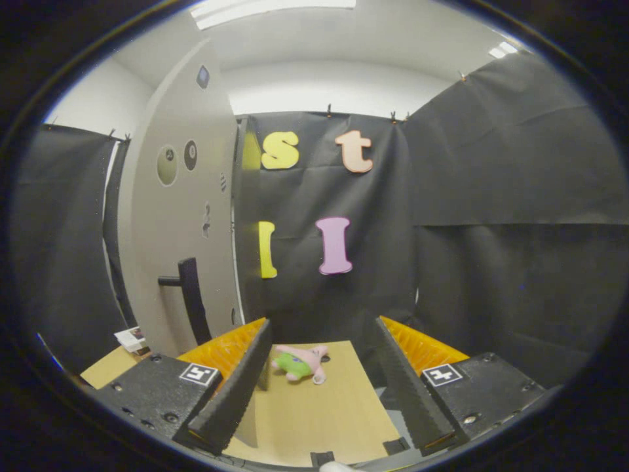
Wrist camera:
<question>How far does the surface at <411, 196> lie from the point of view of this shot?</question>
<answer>It's 102.7 cm away.</answer>
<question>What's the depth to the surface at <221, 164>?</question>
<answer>I'd say 38.0 cm.</answer>
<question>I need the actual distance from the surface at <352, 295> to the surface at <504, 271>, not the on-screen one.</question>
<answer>Just about 74.1 cm.</answer>
